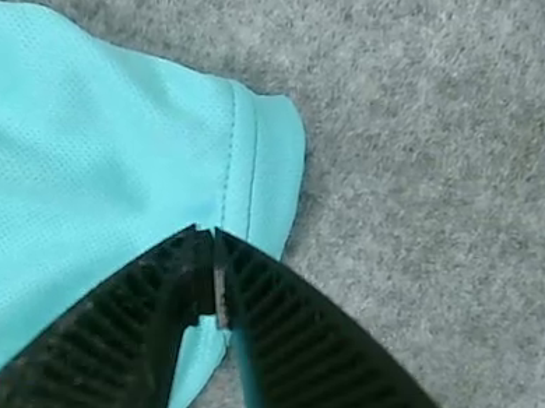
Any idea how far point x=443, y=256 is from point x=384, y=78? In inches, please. around 2.6 in
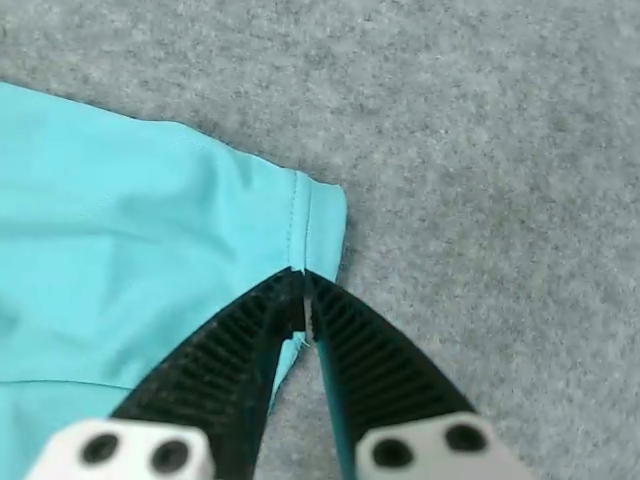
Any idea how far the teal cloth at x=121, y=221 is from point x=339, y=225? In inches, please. around 3.8 in
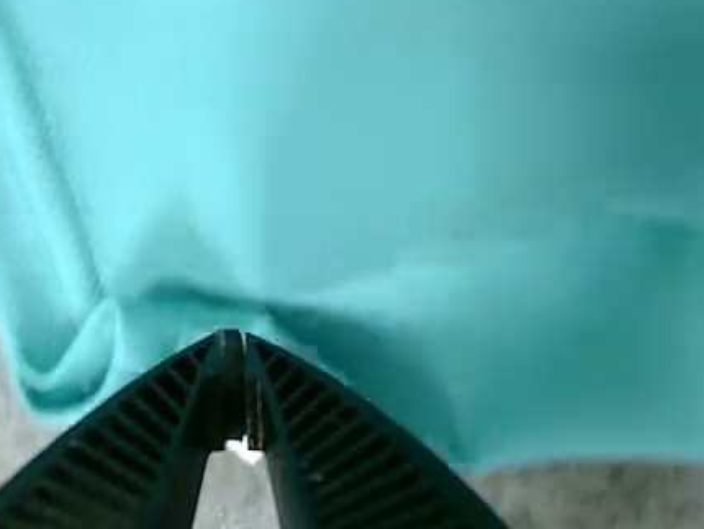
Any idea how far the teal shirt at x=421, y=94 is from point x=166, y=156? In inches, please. around 1.8 in
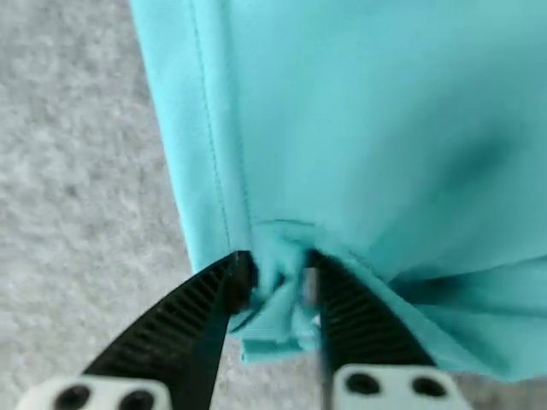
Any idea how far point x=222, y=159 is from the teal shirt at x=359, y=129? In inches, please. around 1.5 in
